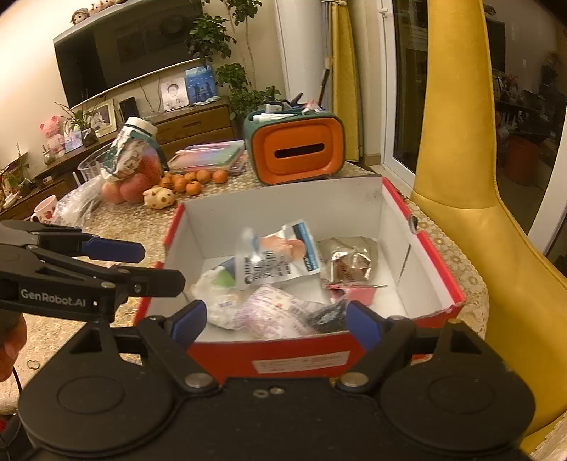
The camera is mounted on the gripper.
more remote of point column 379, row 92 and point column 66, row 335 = point column 379, row 92
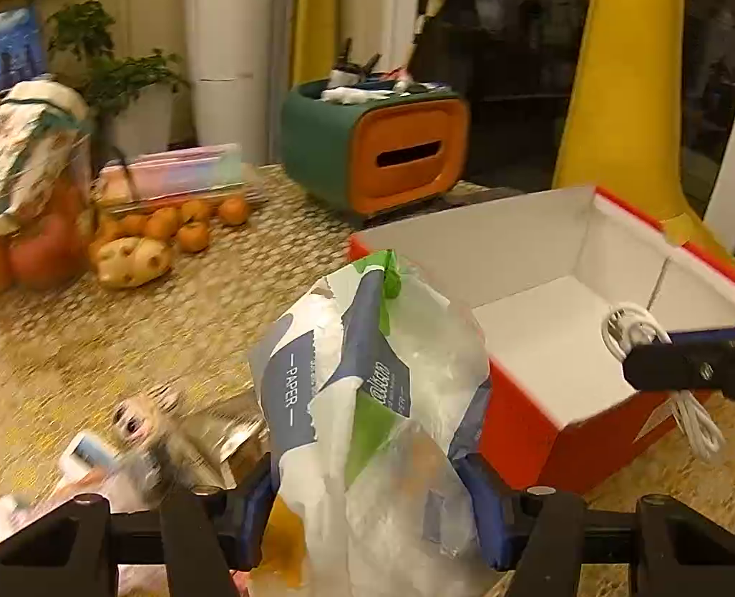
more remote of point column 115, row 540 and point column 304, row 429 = point column 304, row 429
